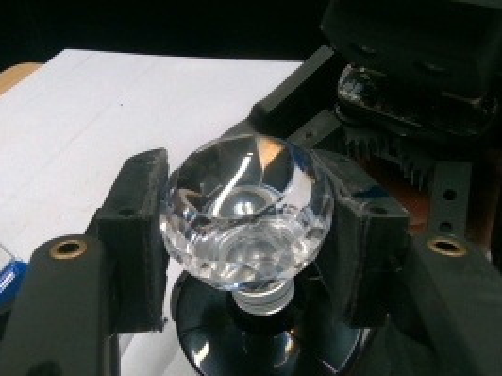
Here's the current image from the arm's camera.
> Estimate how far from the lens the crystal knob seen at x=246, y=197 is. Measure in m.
About 0.087 meters.
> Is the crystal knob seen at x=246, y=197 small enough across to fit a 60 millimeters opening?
yes
